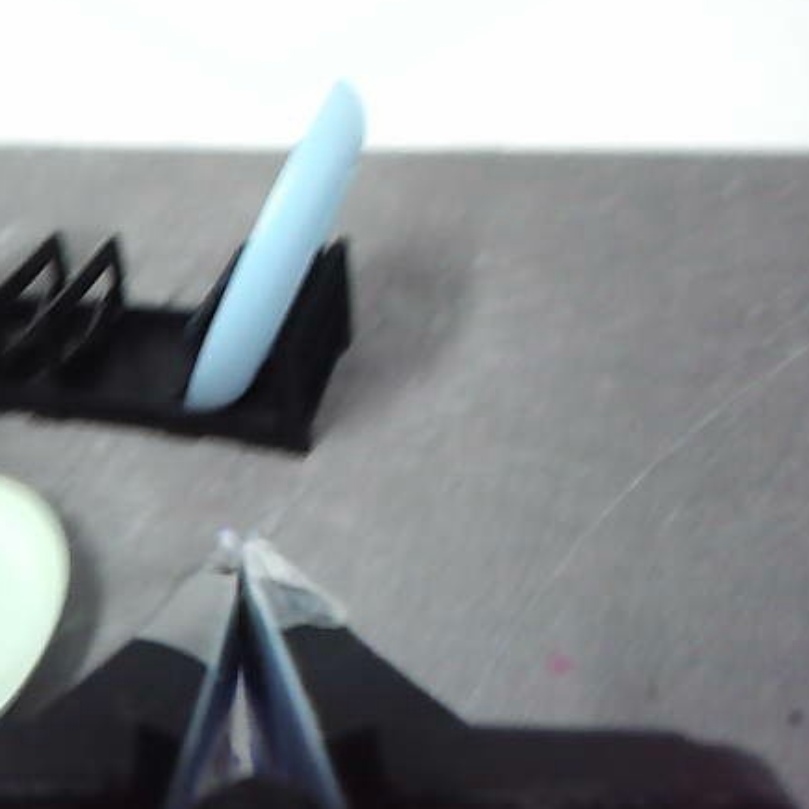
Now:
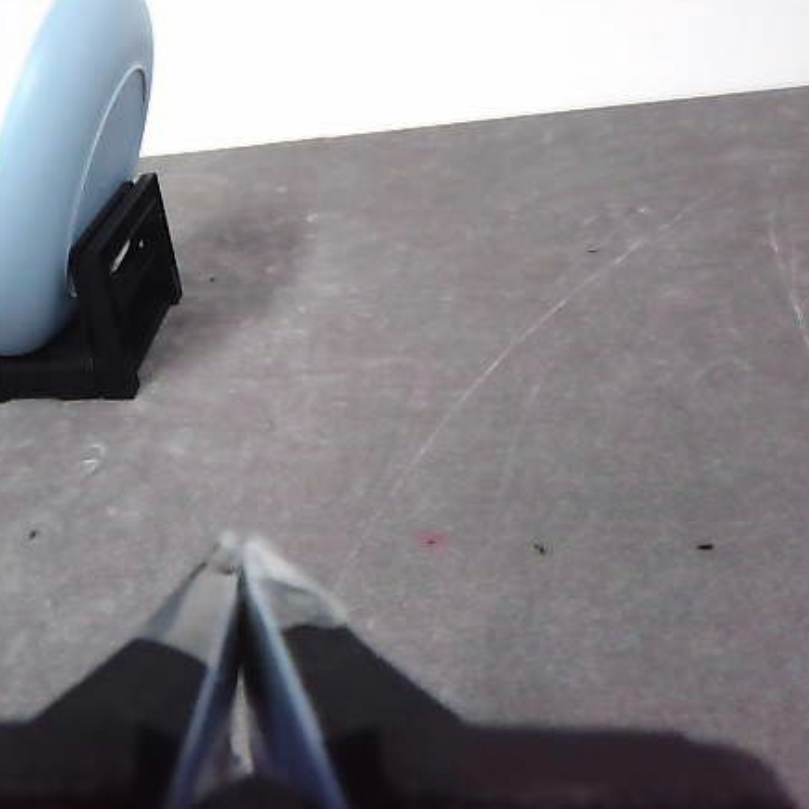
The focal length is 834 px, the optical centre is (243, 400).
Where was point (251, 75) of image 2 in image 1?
[436, 82]
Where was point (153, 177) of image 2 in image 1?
[342, 243]
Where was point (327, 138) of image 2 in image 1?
[503, 150]
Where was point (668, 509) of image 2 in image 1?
[770, 673]
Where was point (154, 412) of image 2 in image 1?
[325, 477]
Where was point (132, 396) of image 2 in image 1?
[305, 453]
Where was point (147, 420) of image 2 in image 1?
[319, 485]
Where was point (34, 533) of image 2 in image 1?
hidden
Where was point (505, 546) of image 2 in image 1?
[622, 682]
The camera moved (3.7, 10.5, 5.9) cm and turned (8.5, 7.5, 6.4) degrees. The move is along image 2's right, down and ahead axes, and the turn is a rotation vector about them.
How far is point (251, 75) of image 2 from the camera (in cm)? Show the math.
Match in image 1: (436, 82)
Lens distortion: small
With the camera's turn undone = (436, 82) rotated by (-8.5, -7.5, -6.4) degrees = (290, 209)
Parallax in y = 209 − 75 = 134 px
Pixels from centre = 209 − 400 = -191 px
Depth = (focal length × move down − pixels from centre × move ahead) ÷ parallax = (834 × 10.5 − (-191) × 5.9) ÷ 134 = (8757 − (-1126.9)) ÷ 134 = 9883.9 ÷ 134 = 73.8 cm
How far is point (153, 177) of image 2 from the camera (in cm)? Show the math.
Match in image 1: (342, 243)
Lens distortion: small
With the camera's turn undone = (342, 243) rotated by (-8.5, -7.5, -6.4) degrees = (221, 365)
Parallax in y = 365 − 177 = 188 px
Pixels from centre = 365 − 400 = -35 px
Depth = (focal length × move down − pixels from centre × move ahead) ÷ parallax = (834 × 10.5 − (-35) × 5.9) ÷ 188 = (8757 − (-206.5)) ÷ 188 = 8963.5 ÷ 188 = 47.7 cm
